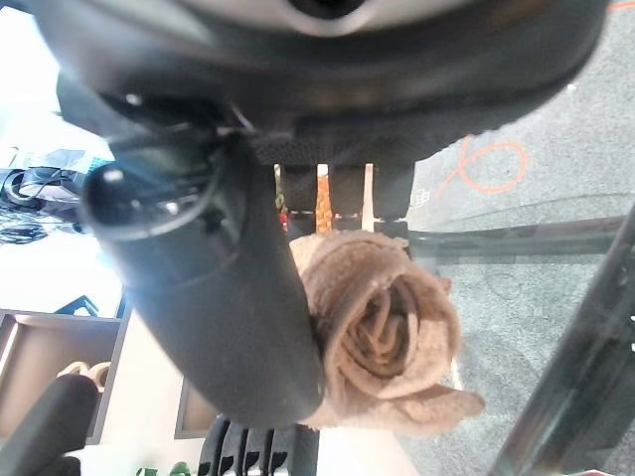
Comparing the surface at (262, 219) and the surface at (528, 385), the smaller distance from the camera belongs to the surface at (262, 219).
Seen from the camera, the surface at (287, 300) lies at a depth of 2.9 in.
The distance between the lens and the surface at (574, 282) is 17.7 in.
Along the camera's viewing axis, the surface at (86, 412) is 5.2 in out.
